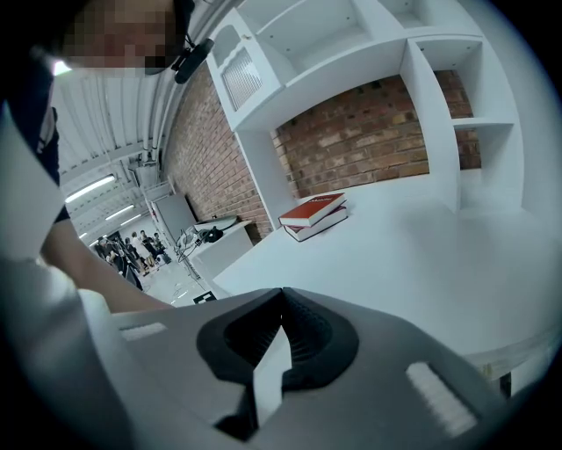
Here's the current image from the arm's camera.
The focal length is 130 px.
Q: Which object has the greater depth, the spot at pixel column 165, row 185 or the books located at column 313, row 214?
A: the spot at pixel column 165, row 185
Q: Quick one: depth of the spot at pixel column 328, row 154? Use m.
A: ~0.612 m
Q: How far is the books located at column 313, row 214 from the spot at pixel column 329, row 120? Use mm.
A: ~497 mm
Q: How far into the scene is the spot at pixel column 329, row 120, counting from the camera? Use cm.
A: ~52.8 cm
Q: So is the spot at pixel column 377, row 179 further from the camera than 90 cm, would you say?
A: no
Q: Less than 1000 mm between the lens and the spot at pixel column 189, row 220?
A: no
